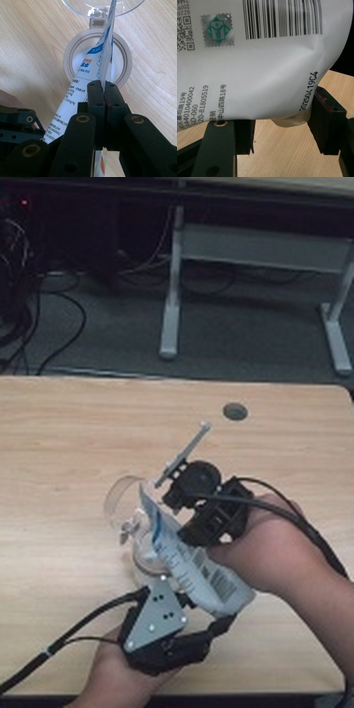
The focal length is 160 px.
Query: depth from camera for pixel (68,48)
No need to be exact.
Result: 18 centimeters.
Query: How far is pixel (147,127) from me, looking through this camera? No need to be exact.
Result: 7 centimeters.
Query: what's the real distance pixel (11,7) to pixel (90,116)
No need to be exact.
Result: 28 centimeters.
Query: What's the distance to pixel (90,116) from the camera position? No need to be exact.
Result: 8 centimeters.
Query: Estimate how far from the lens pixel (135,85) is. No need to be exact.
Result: 28 centimeters.
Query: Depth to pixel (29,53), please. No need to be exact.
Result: 27 centimeters.
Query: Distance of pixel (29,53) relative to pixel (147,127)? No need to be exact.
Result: 25 centimeters.
